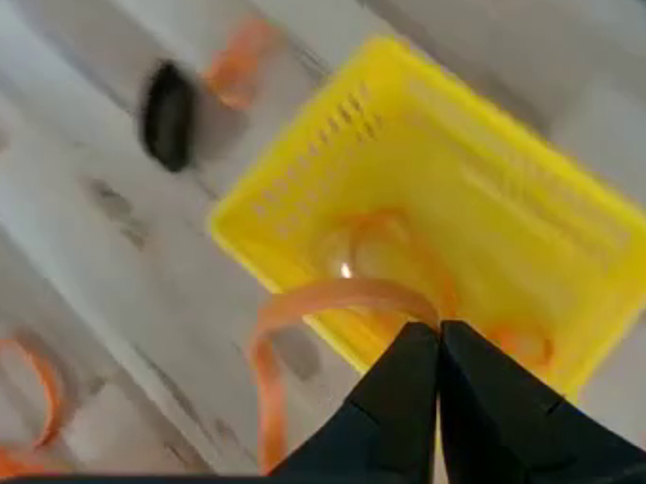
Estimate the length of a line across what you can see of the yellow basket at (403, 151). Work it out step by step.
True span ≈ 15.1 cm
Opposite edges: (286, 127), (602, 357)
Span in the image = √((602 − 286)² + (357 − 127)²) = 391 px
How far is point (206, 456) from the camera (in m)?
0.285
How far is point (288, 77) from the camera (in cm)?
32.5
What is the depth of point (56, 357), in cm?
30.7
